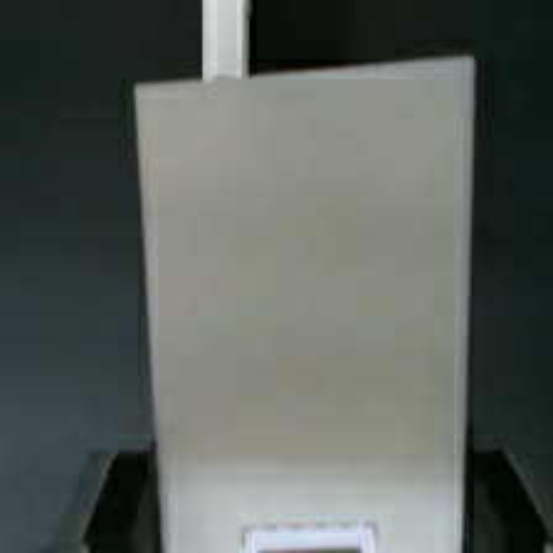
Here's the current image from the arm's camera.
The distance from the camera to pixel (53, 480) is 264 mm.
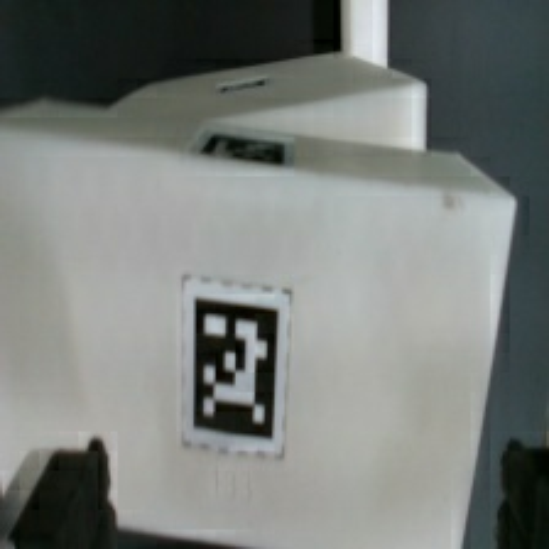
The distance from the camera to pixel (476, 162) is 267 mm.
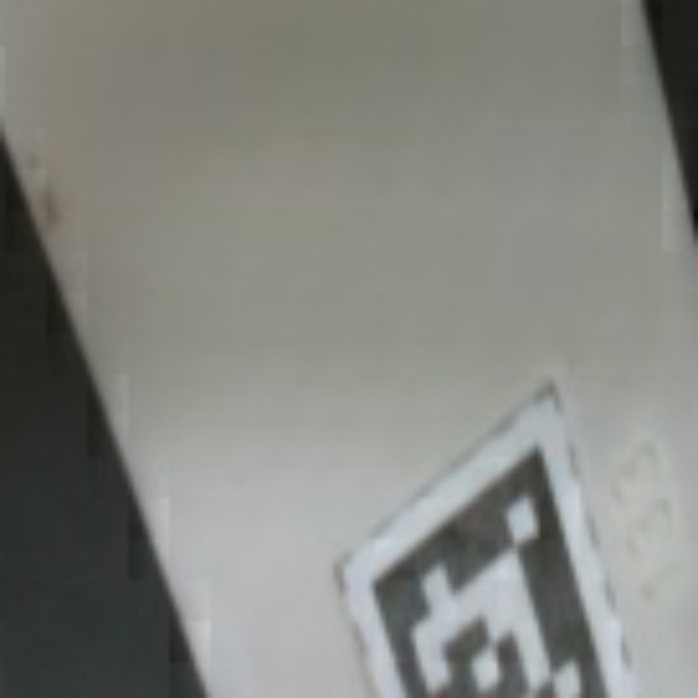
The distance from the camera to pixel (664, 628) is 88 mm.
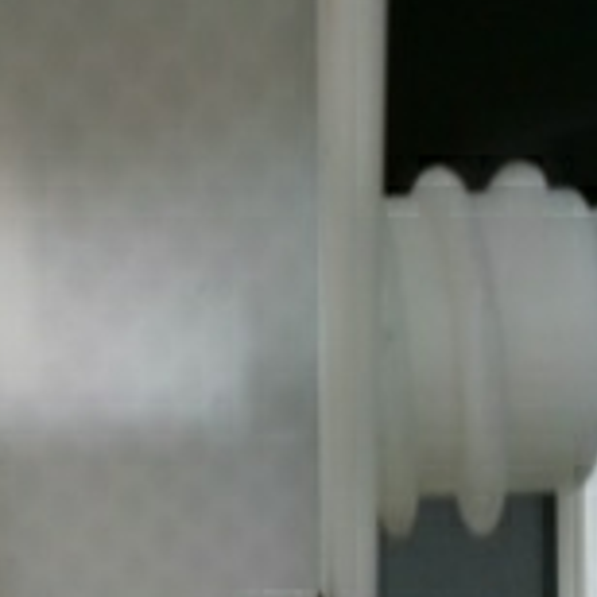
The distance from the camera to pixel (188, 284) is 101 mm.
